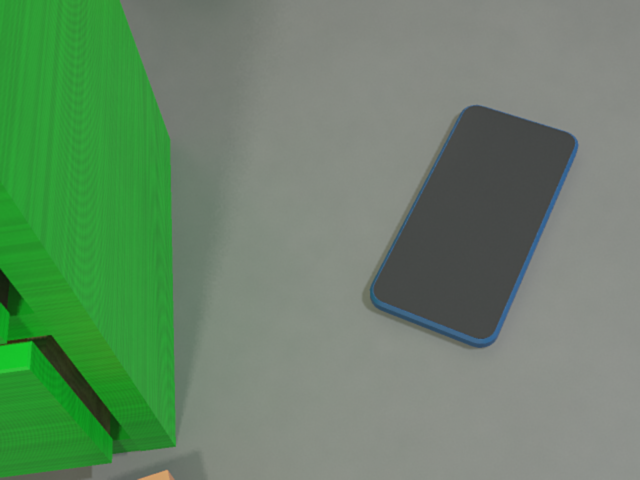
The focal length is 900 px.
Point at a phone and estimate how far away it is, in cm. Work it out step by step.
Location: (475, 225)
Opposite edges: (417, 196), (535, 247)
Apparent span = √((535 - 417)² + (247 - 196)²) = 129 px
Actual span ≈ 7.2 cm
Distance from the camera = focal length · actual span / apparent span = 900 · 7.2 / 129 = 50.2 cm
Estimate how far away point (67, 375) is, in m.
0.392
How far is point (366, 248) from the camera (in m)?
0.511
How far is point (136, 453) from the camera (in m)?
0.458
